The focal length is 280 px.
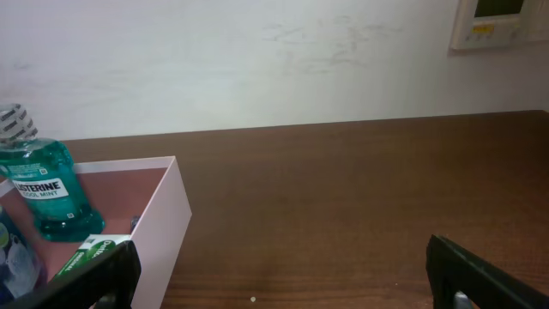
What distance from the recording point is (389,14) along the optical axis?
1.714 ft

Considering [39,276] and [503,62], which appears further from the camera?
[503,62]

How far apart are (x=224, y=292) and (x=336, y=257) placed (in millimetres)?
124

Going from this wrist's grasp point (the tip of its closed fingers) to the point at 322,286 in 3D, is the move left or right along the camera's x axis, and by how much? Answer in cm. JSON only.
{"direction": "right", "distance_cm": 5.0}

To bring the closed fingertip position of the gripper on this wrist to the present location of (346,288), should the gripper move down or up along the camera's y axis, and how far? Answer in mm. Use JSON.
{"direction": "down", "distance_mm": 97}

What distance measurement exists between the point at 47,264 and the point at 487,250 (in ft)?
1.634

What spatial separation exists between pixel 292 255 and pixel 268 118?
375mm

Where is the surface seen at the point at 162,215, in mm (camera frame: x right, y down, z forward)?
(-113, 64, 287)

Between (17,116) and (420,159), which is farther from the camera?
(420,159)

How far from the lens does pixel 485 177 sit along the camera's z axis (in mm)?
411

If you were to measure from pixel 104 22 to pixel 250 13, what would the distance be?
0.286 metres

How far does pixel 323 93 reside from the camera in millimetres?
601

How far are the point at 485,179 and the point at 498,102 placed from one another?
311mm

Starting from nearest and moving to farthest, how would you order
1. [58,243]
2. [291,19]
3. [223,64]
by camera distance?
1. [58,243]
2. [291,19]
3. [223,64]

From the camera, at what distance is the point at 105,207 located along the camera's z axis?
375mm

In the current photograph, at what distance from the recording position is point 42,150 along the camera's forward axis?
11.39 inches

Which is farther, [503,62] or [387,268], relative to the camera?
[503,62]

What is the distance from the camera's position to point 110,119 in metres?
0.637

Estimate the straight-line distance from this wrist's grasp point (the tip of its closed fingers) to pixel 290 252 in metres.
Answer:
0.234

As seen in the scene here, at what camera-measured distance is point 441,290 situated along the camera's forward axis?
0.085 m

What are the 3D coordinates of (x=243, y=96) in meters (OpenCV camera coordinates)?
(-0.063, -0.125, 0.606)

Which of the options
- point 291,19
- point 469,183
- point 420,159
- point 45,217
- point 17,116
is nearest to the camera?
point 17,116

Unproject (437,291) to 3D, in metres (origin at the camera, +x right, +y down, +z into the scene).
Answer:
(0.052, 0.043, 0.087)

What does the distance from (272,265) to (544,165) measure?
17.76 inches

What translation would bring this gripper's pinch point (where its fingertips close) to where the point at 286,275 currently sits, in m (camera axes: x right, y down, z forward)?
(0.015, 0.091, 0.194)

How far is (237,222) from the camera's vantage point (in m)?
0.365

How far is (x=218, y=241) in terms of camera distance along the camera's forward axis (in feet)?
1.110
